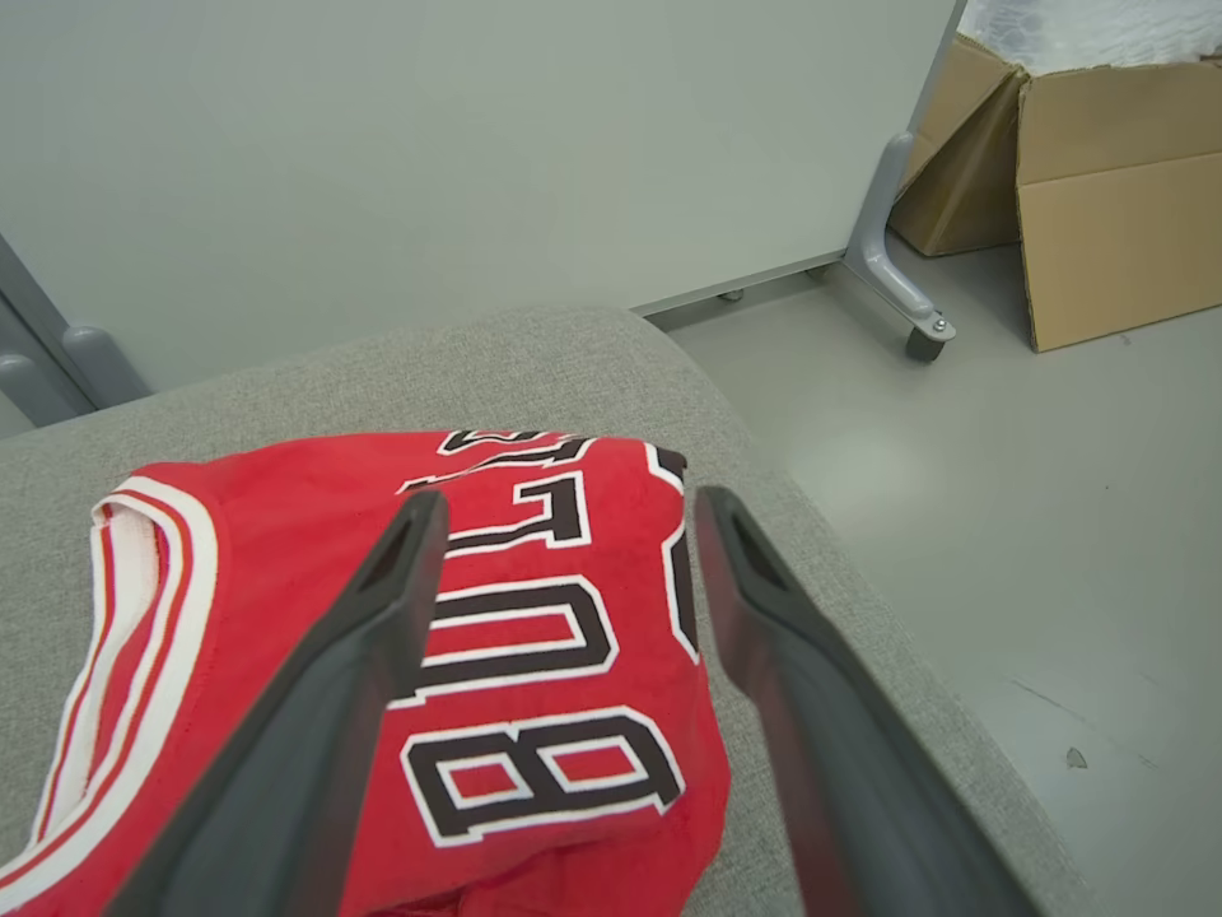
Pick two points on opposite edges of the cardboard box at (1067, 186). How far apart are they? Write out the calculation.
Actual size ≈ 34.9 cm
Edges: (1057, 345), (1075, 72)
Apparent size = √((1075 − 1057)² + (345 − 72)²) = 274 px
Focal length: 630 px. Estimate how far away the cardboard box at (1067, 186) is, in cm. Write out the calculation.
Depth = focal length × actual size / apparent size = 630 × 34.9 / 274 = 80.2 cm
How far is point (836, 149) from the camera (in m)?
0.73
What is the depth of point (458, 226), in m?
0.61
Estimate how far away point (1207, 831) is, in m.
0.50
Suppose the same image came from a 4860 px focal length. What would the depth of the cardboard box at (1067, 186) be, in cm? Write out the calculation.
Depth = focal length × actual size / apparent size = 4860 × 34.9 / 274 = 619.0 cm
